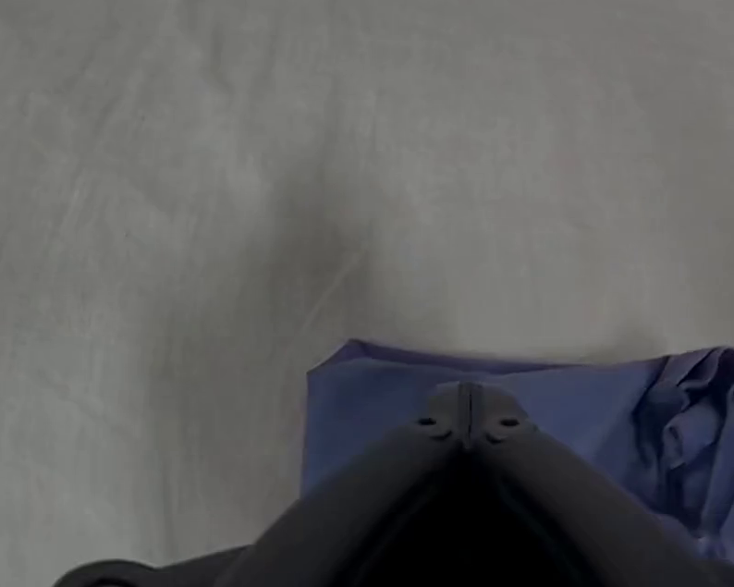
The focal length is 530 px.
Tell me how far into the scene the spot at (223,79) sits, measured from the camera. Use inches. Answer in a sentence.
From where the picture was taken, the spot at (223,79) is about 10.5 in away.

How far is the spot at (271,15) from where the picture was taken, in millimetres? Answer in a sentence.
The distance from the camera to the spot at (271,15) is 293 mm.

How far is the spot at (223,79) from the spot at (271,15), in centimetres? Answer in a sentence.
The actual distance between the spot at (223,79) and the spot at (271,15) is close to 6.4 cm.

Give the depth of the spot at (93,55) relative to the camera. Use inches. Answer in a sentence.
The distance from the camera to the spot at (93,55) is 10.1 in.

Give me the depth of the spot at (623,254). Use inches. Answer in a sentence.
The spot at (623,254) appears at a camera distance of 10.5 in.

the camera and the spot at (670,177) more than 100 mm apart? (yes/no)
yes

